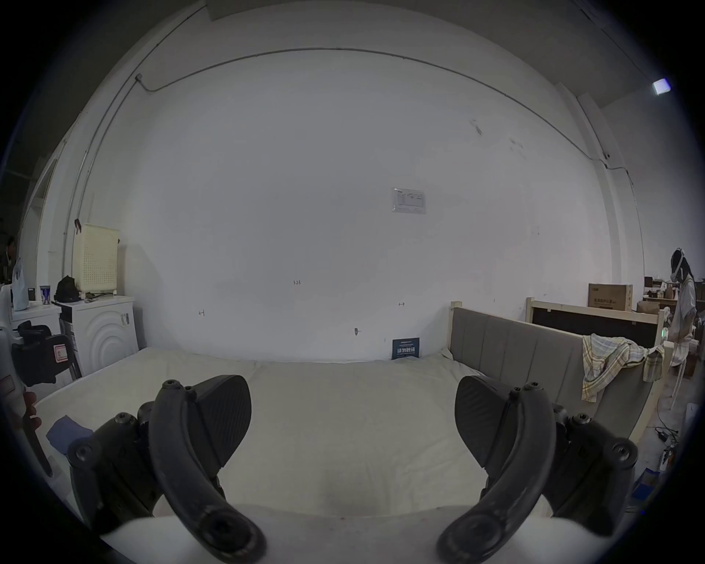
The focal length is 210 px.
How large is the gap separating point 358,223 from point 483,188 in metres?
1.024

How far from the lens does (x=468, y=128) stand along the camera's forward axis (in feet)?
4.152

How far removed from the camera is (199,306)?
108.6 cm

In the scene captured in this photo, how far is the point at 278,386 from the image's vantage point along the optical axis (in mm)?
805

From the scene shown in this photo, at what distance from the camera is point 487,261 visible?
1.283 m

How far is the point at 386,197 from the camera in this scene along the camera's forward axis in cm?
120.4

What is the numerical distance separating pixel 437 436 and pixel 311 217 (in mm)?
1183

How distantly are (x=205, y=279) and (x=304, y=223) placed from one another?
71.2cm

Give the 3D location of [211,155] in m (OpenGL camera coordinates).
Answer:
(-0.990, 0.890, -1.066)

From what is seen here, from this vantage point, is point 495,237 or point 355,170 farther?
point 495,237

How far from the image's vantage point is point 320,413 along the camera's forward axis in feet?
2.103

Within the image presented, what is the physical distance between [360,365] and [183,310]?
1.189 metres

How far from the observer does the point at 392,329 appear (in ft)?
3.988

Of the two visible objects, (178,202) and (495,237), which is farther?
(495,237)

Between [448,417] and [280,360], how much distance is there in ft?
3.111

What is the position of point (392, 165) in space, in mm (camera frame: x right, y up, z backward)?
(259, 759, -1205)

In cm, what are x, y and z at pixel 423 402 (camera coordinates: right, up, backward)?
(27.2, -45.8, -68.2)

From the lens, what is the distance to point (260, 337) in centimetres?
112.8

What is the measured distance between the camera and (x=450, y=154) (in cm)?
124.9

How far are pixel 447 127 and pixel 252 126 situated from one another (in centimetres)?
146.7
